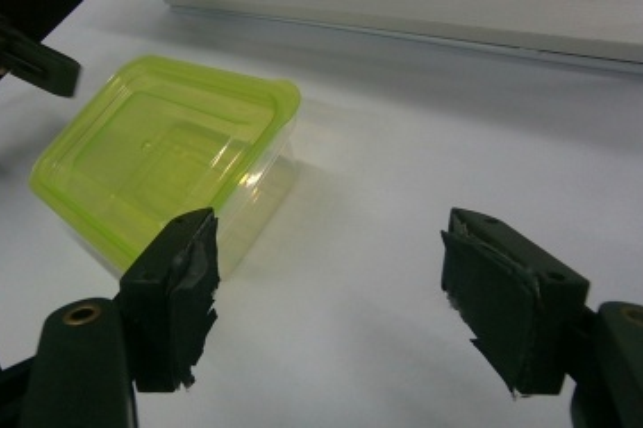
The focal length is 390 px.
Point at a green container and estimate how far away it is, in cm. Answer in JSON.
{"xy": [174, 147], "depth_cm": 20.7}
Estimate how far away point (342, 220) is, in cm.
19.7
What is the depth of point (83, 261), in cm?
25.2
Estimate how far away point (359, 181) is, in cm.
20.4
